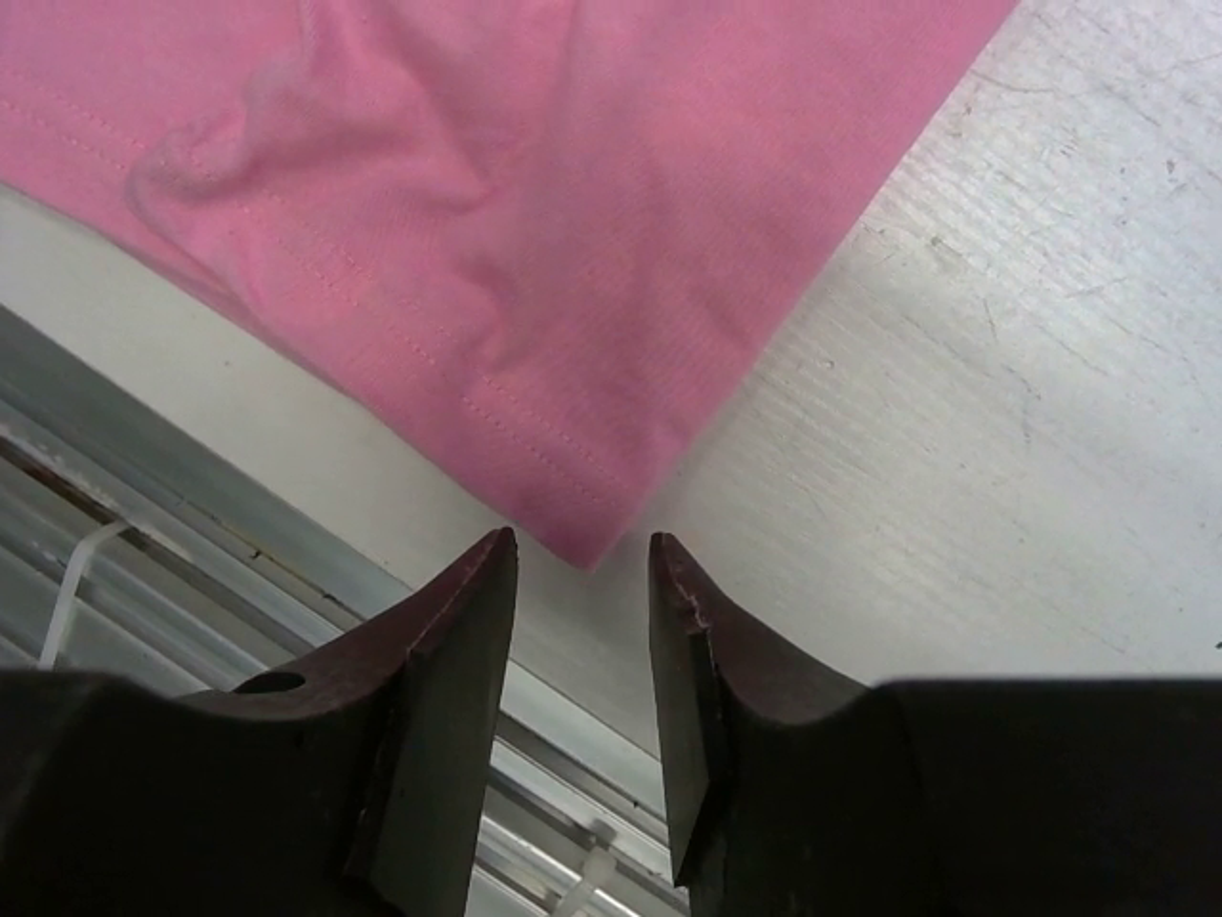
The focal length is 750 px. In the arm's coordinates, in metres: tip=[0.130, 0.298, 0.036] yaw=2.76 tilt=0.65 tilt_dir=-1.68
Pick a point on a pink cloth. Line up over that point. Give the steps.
Pink cloth: pixel (527, 220)
Going straight down, the gripper lands at: (596, 528)
Gap right in the image ≈ -0.013 m
Gap up in the image ≈ 0.064 m
Image right, in the arm's axes = (cos(yaw), sin(yaw)) = (cos(2.76), sin(2.76)) = (-0.928, 0.372)
Image up, in the arm's axes = (-sin(yaw), cos(yaw)) = (-0.372, -0.928)
Move = gap right × image right + gap up × image up = -0.013 × (-0.928, 0.372) + 0.064 × (-0.372, -0.928) = (-0.012, -0.064) m
Goal = tip + move = (0.130, 0.298) + (-0.012, -0.064) = (0.118, 0.234) m
Length of the move = √((-0.012)² + (-0.064)²) = 0.065 m
Lined up already (within 0.02 m)? 0.065 ≥ 0.02, so no
